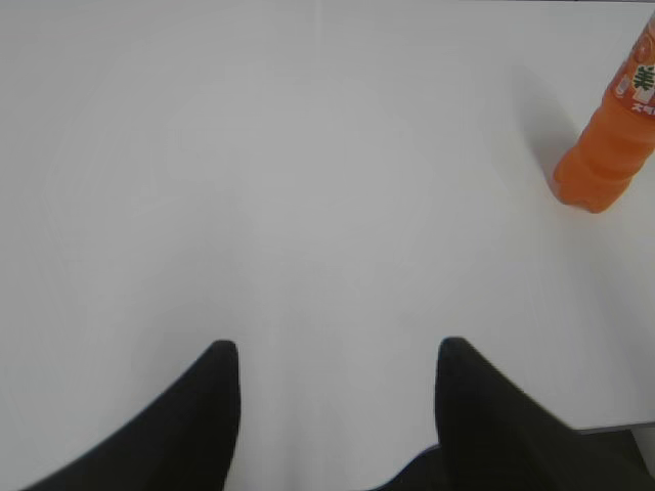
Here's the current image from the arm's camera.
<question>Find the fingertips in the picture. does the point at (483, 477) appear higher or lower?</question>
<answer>Lower.</answer>
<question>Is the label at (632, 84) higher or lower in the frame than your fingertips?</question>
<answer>Higher.</answer>
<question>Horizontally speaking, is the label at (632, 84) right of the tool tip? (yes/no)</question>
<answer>Yes.</answer>
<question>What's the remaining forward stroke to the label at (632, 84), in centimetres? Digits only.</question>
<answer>27.4</answer>
